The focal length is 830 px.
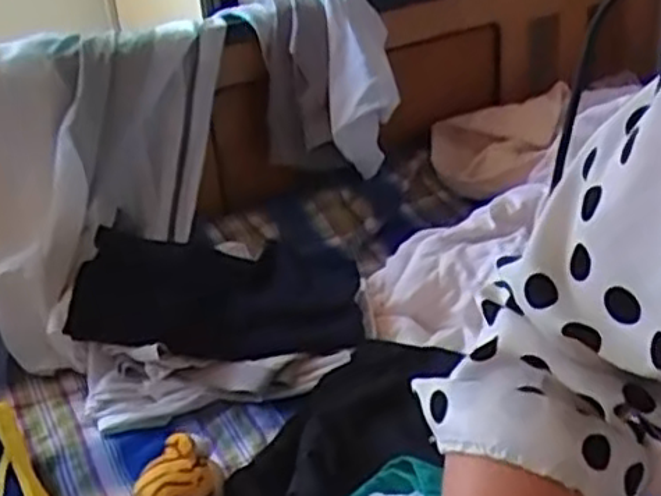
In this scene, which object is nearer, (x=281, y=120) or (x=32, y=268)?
(x=32, y=268)

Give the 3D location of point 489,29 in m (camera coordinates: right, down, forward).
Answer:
(0.226, -0.310, 1.181)

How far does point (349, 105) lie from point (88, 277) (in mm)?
362

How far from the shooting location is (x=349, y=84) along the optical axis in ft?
3.08

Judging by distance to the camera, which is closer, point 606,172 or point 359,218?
point 606,172

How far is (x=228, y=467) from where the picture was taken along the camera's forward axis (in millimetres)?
677

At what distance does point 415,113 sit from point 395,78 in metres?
0.06

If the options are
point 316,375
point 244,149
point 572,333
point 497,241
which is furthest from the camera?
point 244,149

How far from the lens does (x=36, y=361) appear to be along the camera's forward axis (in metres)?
0.79

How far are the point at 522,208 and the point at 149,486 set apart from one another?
47.7 cm

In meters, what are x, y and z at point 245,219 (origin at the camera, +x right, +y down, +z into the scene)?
(-0.102, -0.034, 0.997)

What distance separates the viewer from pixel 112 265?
30.51 inches

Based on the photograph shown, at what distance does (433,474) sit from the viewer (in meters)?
0.55

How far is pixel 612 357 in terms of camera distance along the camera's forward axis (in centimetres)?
31.4

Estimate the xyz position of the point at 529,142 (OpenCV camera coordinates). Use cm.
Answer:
(26.2, -13.8, 109.4)

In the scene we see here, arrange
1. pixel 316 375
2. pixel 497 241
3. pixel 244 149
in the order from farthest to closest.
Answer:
pixel 244 149 > pixel 497 241 > pixel 316 375

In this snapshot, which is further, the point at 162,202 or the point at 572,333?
the point at 162,202

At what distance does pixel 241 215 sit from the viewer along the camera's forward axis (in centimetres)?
100.9

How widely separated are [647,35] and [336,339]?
0.78m

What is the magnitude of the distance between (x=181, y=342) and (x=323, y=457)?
195 millimetres

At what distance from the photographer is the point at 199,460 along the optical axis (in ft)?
2.01

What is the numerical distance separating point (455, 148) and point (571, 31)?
291 millimetres

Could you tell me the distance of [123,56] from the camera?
926 millimetres
